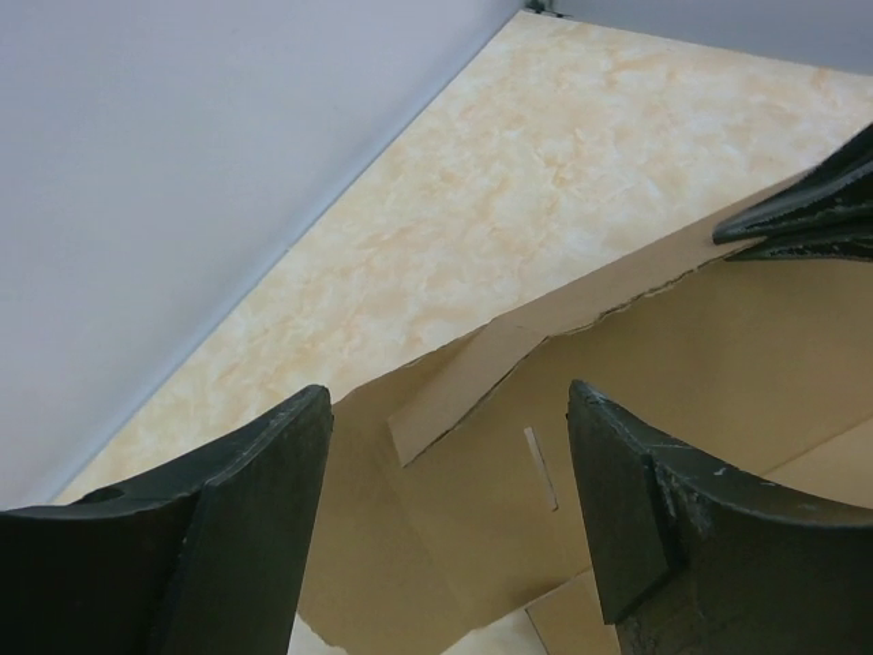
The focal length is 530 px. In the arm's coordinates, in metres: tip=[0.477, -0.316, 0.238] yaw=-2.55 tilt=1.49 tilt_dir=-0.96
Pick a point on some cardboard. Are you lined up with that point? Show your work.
Cardboard: at (746, 360)
Spot straight below the gripper: (502, 533)
Gap right in the picture ≈ 0.133 m
Gap up in the picture ≈ 0.074 m
Picture right, in the arm's axes = (cos(yaw), sin(yaw)) = (cos(-2.55), sin(-2.55)) = (-0.830, -0.558)
Picture up, in the arm's axes = (-sin(yaw), cos(yaw)) = (0.558, -0.830)
Move = gap right * picture right + gap up * picture up = 0.133 * (-0.830, -0.558) + 0.074 * (0.558, -0.830) = (-0.069, -0.136) m
Target = tip + move = (0.477, -0.316) + (-0.069, -0.136) = (0.408, -0.452) m
Distance to move = sqrt((-0.069)^2 + (-0.136)^2) = 0.153 m
Lined up (within 0.02 m)? 0.153 >= 0.02, so no
